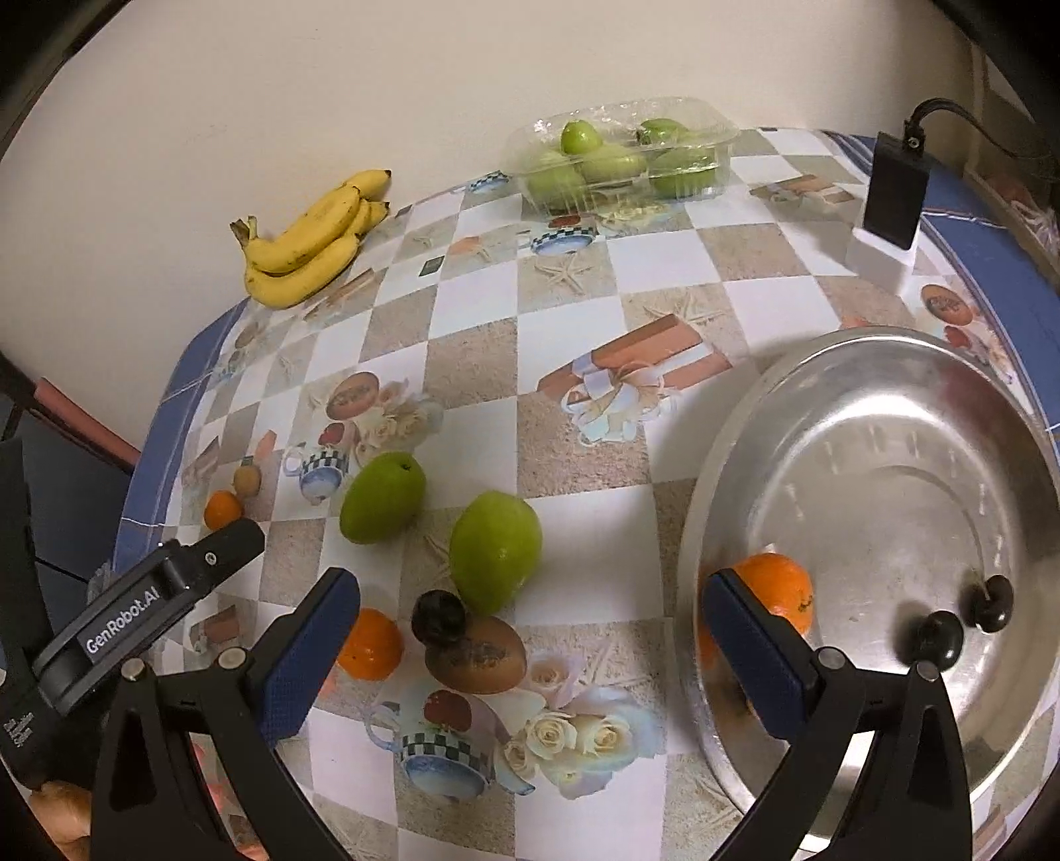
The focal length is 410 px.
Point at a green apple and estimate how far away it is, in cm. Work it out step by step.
Position in the image: (495, 542)
Edge pixels: (458, 591), (528, 504)
Span in the image = √((528 - 458)² + (591 - 504)²) = 112 px
Actual span ≈ 4.8 cm
Depth = focal length · actual span / span in the image = 410 · 4.8 / 112 = 17.6 cm
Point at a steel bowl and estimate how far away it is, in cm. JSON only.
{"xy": [878, 458], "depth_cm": 14.4}
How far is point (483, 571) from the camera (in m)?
0.159
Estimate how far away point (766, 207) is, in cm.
23.2
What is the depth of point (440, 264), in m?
0.316
